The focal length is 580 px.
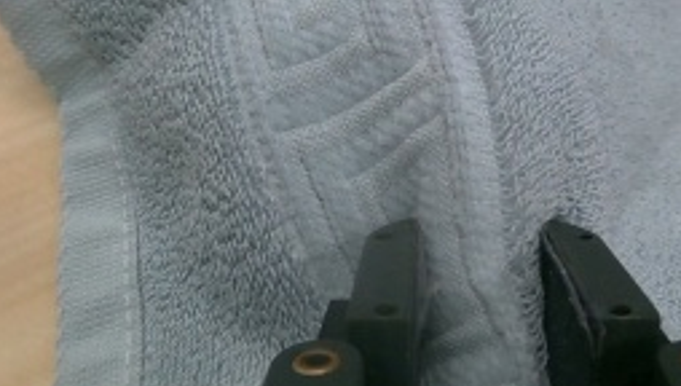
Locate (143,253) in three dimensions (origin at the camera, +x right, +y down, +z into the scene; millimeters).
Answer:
(-33, 11, 105)

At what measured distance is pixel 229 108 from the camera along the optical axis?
0.10 meters

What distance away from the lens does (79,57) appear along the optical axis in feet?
0.41

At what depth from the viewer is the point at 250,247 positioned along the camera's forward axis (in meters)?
0.10

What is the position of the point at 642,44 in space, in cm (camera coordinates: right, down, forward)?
(8.9, -4.4, 16.4)

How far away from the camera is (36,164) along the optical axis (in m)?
0.15

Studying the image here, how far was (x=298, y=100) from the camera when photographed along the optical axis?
105 mm

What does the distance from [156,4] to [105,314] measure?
0.06 meters

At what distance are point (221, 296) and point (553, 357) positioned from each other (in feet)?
0.18

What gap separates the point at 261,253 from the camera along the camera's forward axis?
0.10 metres

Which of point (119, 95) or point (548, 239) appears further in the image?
point (119, 95)

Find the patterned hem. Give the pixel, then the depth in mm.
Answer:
(312, 140), 103 mm

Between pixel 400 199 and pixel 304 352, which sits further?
pixel 400 199

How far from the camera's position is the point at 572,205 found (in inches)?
4.28

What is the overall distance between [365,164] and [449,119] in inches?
0.64

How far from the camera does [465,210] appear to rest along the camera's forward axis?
9.2 centimetres

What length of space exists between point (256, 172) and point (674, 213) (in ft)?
0.32
